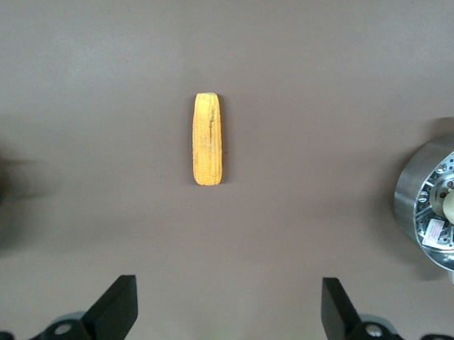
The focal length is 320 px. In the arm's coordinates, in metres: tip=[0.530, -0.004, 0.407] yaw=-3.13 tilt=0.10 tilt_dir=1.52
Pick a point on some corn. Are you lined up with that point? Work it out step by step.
Corn: at (206, 116)
Where the gripper would land: (246, 154)
Gap right in the image ≈ -0.061 m
Gap up in the image ≈ 0.070 m
Image right, in the arm's axes = (cos(yaw), sin(yaw)) = (cos(-3.13), sin(-3.13)) = (-1.000, -0.012)
Image up, in the arm's axes = (-sin(yaw), cos(yaw)) = (0.012, -1.000)
Move = gap right × image right + gap up × image up = -0.061 × (-1.000, -0.012) + 0.070 × (0.012, -1.000) = (0.062, -0.069) m
Target = tip + move = (0.530, -0.004) + (0.062, -0.069) = (0.592, -0.073) m
Length of the move = √(0.062² + (-0.069)²) = 0.093 m
Lined up (within 0.02 m)? 0.093 ≥ 0.02, so no
